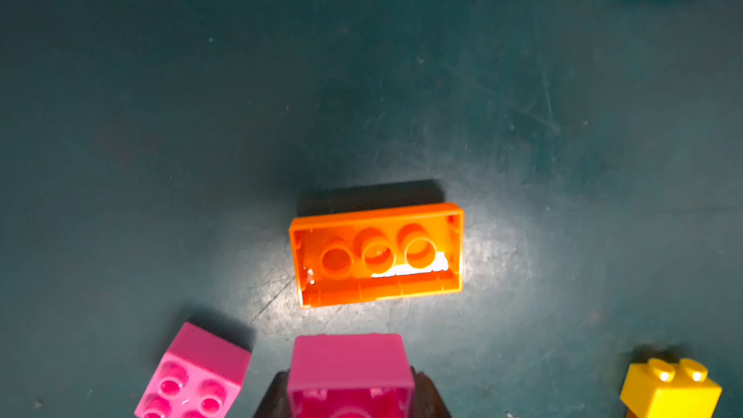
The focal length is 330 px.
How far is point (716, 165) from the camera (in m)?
0.132
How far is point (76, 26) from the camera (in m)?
0.109
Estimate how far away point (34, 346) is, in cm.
13.9
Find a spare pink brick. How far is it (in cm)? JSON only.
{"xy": [193, 382], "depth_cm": 12.8}
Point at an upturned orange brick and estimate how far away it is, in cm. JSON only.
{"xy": [377, 254], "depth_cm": 12.7}
